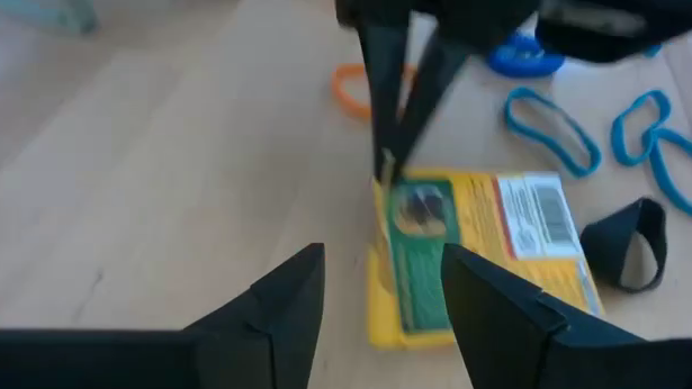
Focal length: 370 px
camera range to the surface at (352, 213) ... 0.183 meters
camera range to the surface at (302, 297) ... 0.075 meters
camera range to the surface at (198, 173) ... 0.186 meters
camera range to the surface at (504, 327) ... 0.070 meters
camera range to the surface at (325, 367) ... 0.144 meters
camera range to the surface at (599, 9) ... 0.132 meters
